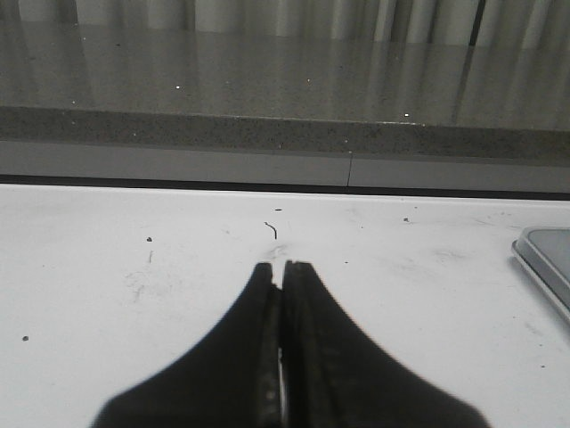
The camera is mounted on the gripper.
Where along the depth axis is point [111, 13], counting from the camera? Depth: 106.5 centimeters.
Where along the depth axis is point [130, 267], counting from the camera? Depth: 40.1 centimeters.
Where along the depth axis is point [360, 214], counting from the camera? Depth: 50.9 centimeters.
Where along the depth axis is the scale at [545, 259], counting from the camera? Depth: 38.1 centimeters.
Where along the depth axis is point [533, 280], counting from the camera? Depth: 41.0 centimeters.
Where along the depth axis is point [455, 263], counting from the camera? Depth: 43.2 centimeters.
